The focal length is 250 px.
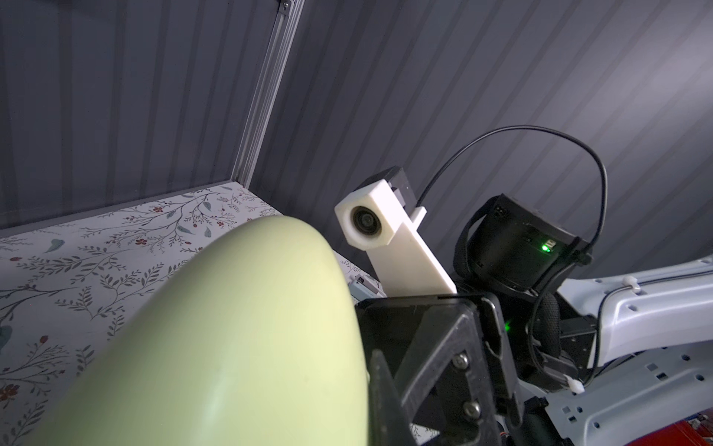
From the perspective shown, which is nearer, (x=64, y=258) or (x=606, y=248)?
(x=64, y=258)

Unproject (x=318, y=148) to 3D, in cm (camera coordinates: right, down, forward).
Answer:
(-10.0, -18.4, 65.7)

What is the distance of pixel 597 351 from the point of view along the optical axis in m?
0.211

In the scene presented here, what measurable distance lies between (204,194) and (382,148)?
17.21 inches

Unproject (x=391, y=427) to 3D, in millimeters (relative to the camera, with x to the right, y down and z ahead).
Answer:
(9, 47, 62)

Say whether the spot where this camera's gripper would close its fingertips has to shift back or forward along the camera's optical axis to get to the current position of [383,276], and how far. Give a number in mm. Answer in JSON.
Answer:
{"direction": "forward", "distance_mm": 79}

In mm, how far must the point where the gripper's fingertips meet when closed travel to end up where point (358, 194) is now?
84

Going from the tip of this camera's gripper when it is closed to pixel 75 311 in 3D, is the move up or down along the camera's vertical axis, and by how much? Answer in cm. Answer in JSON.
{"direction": "down", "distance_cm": 4.9}

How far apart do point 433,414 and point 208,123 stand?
643 mm

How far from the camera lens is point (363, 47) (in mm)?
556

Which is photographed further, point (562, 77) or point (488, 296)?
point (562, 77)

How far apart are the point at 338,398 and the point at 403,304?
0.100 m

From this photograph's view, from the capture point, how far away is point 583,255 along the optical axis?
183mm

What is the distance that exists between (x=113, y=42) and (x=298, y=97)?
1.146 ft

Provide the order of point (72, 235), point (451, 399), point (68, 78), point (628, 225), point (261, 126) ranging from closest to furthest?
point (451, 399)
point (68, 78)
point (72, 235)
point (628, 225)
point (261, 126)

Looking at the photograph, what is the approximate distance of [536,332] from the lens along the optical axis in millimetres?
209

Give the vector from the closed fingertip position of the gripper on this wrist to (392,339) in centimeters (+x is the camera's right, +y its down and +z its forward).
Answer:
(2.3, 1.8, 6.4)

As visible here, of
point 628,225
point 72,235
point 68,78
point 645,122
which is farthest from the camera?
point 628,225

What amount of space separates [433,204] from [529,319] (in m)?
0.425

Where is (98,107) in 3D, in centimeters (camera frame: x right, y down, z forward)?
(-38.7, -16.2, 37.4)

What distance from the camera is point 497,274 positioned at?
0.633 ft

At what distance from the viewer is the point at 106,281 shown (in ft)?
1.132

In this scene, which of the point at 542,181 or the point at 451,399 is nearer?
the point at 451,399

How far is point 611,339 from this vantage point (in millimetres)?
210

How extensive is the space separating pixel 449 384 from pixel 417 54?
583 mm

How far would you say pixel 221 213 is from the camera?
0.569 meters

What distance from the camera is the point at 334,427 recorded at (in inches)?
2.37
